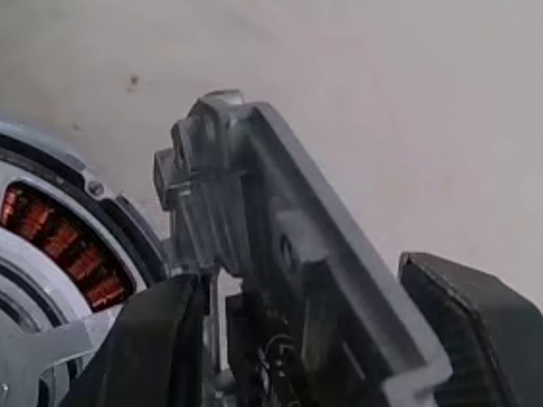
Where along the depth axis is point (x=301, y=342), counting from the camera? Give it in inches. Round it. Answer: I'd estimate 3 inches.
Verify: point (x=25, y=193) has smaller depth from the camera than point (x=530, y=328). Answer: No
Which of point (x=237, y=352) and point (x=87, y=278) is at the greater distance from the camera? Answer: The farther one is point (x=87, y=278).
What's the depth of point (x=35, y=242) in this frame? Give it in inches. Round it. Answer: I'd say 5 inches.
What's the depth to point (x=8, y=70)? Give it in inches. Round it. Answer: 7 inches, roughly.
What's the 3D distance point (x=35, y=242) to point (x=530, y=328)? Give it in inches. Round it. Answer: Somewhere around 4 inches.
